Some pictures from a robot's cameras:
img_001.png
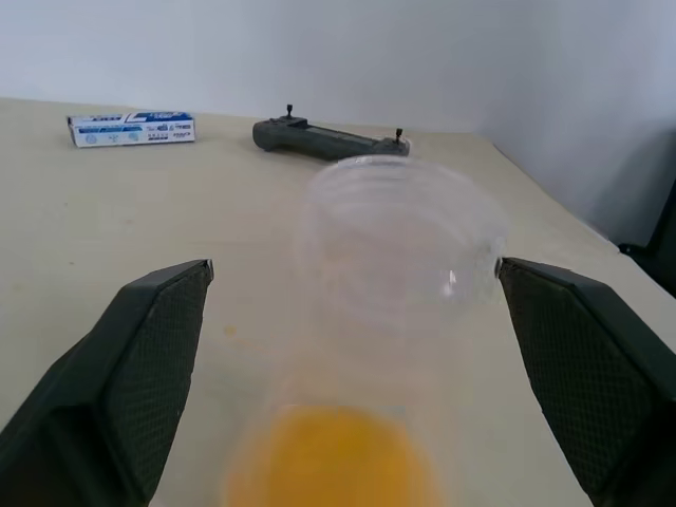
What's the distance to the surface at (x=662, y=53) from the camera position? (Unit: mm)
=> 740mm.
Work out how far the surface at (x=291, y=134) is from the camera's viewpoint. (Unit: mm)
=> 580mm.
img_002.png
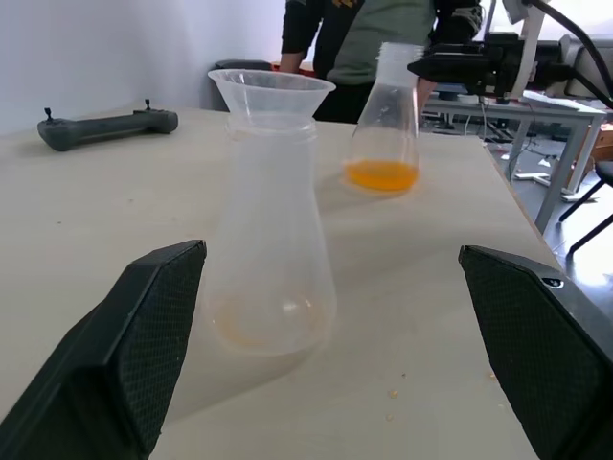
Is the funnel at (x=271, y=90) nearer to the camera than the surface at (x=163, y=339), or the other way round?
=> The surface at (x=163, y=339).
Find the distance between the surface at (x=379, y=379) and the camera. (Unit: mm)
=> 205mm.
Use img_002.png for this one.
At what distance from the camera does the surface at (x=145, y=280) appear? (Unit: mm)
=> 72mm.
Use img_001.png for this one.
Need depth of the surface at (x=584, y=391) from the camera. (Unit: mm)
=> 69mm.
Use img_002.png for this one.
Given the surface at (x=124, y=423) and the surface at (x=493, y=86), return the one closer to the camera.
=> The surface at (x=124, y=423).
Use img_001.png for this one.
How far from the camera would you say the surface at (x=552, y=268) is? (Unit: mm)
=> 87mm.
